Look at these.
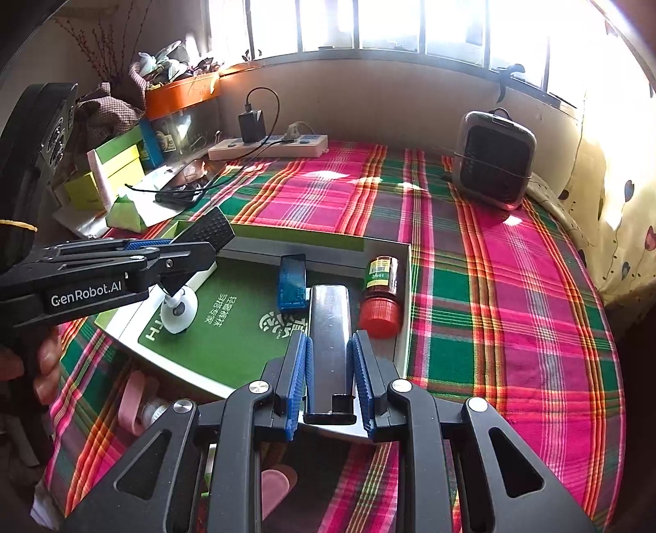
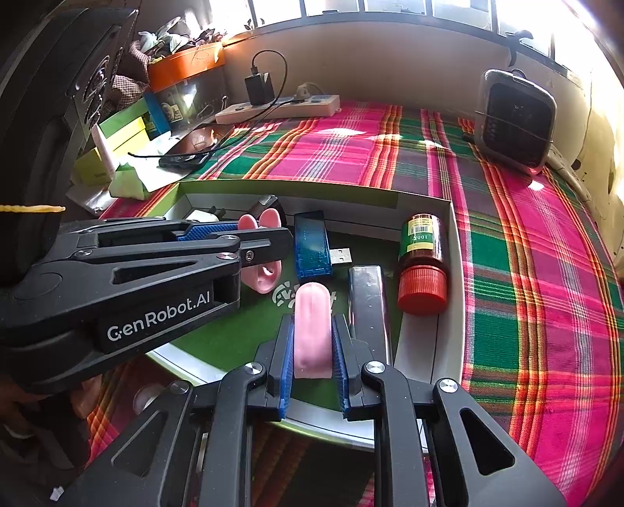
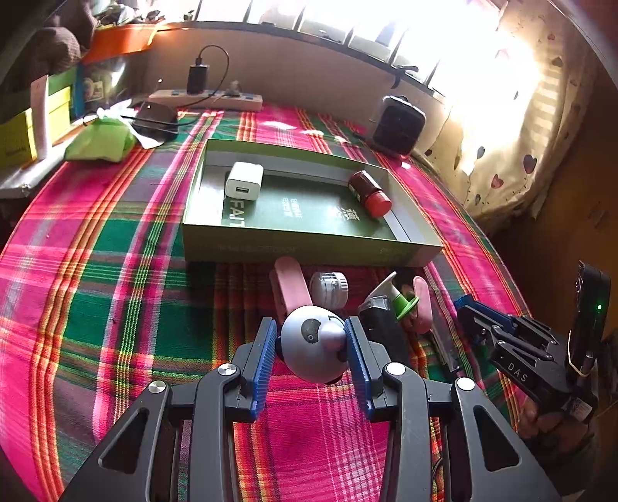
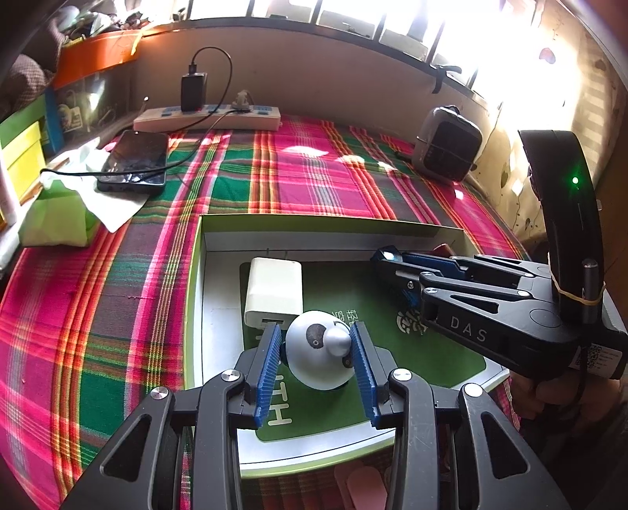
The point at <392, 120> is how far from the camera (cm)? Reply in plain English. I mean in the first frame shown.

The depth is 45.9 centimetres.

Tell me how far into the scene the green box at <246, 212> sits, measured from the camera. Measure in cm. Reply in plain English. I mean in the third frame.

The depth is 20.9 centimetres.

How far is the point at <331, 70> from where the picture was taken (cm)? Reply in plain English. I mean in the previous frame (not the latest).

That's 48.4 centimetres.

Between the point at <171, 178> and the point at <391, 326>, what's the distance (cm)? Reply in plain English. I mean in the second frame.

It's about 31.3 centimetres.

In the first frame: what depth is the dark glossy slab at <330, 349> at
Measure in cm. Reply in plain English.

Roughly 11.6 centimetres from the viewpoint.

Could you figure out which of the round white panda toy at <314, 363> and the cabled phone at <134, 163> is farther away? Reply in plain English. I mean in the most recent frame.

The cabled phone lies farther out.

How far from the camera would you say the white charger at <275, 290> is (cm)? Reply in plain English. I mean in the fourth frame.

The depth is 13.7 centimetres.

